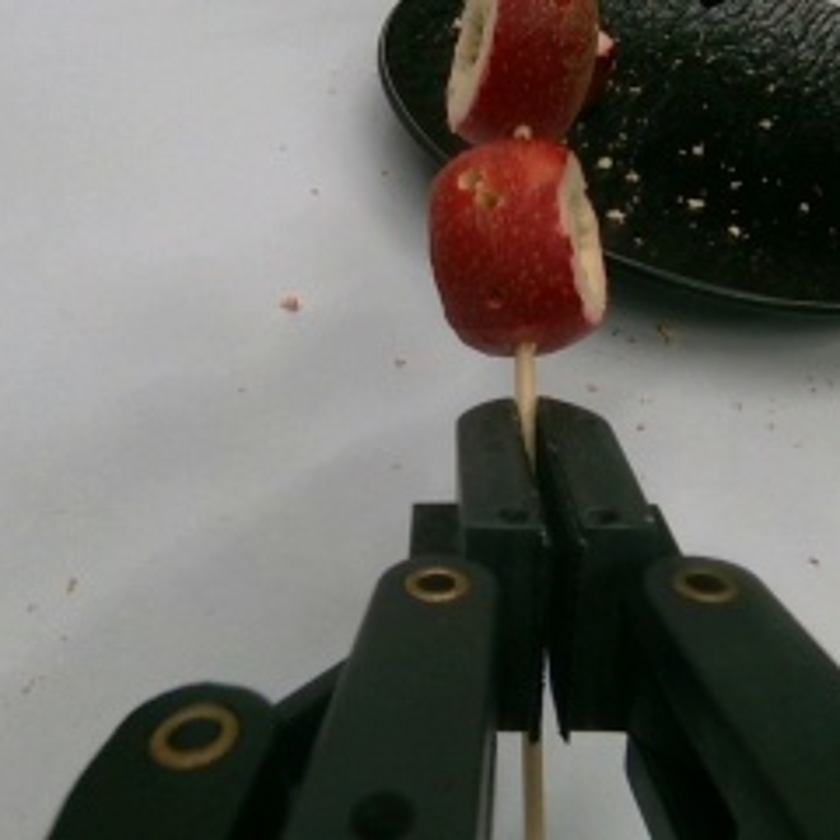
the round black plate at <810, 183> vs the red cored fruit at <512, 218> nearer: the red cored fruit
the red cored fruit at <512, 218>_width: 2.0 cm
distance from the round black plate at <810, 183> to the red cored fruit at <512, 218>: 19.4 cm
